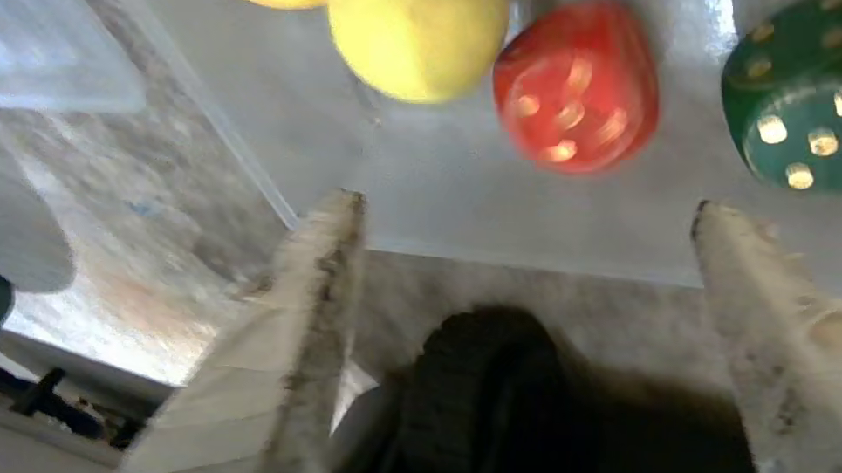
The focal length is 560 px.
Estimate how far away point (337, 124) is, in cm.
32.0
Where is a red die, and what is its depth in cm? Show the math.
Location: (574, 85)
Opposite edges: (551, 8), (601, 169)
Size in the image = sqrt((601 - 551)^2 + (169 - 8)^2) = 169 px
Actual size ≈ 5.7 cm
Depth = focal length * actual size / size in the image = 560 * 5.7 / 169 = 18.9 cm
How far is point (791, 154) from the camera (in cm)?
18.0
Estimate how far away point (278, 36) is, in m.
0.285
